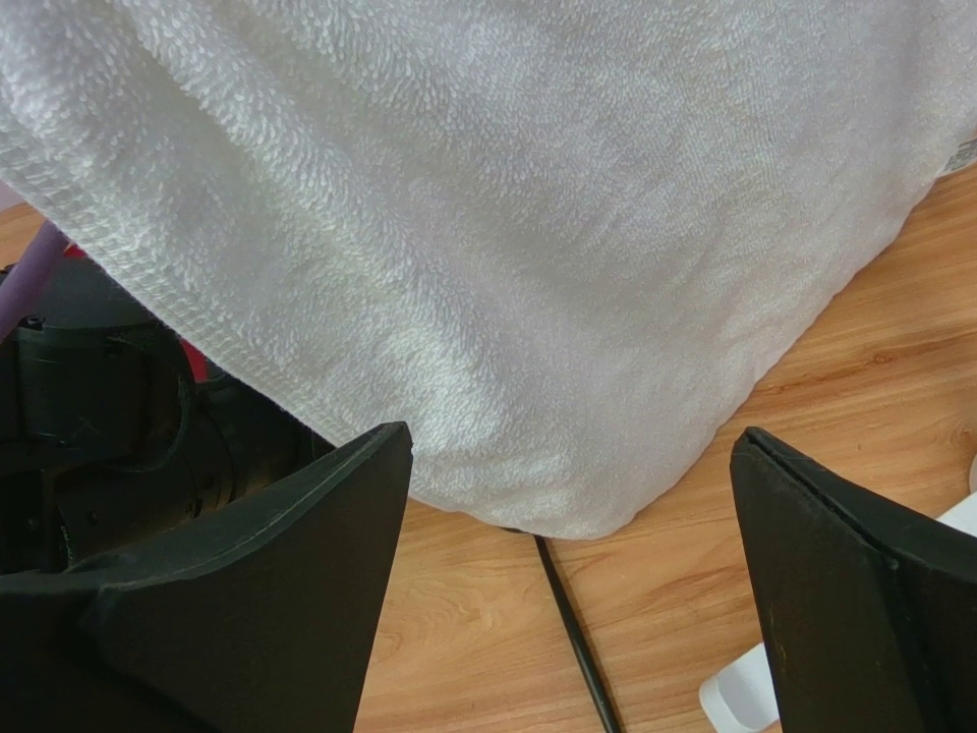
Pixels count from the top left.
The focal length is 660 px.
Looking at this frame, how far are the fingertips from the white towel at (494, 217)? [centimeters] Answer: 6.0
